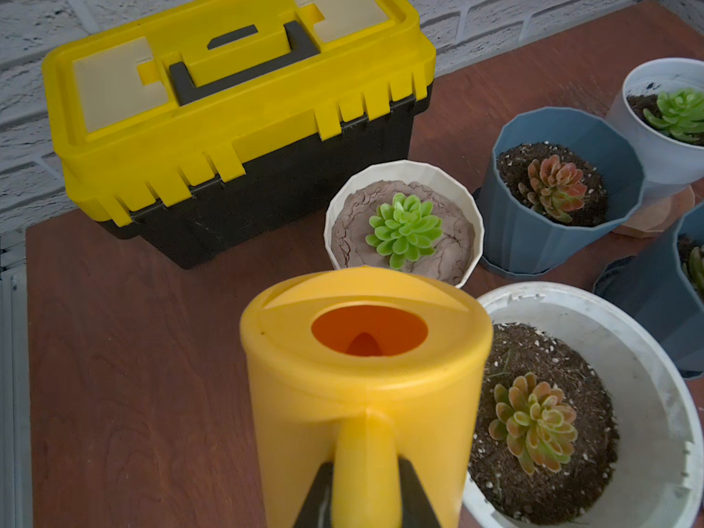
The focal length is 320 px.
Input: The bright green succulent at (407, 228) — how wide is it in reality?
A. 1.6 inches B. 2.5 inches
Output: B
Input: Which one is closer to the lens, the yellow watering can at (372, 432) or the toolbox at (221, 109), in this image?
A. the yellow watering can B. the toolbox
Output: A
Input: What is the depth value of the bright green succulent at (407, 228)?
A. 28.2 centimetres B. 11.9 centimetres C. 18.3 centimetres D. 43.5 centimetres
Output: A
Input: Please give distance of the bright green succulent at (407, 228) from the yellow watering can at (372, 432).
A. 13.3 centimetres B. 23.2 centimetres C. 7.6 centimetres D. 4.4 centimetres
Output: B
